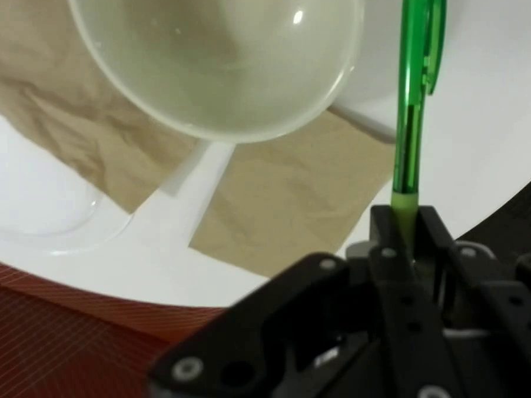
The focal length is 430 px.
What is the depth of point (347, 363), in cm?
9.0
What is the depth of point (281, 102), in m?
0.232
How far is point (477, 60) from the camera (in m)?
0.262
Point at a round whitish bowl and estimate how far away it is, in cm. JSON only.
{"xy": [224, 49], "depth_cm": 24.8}
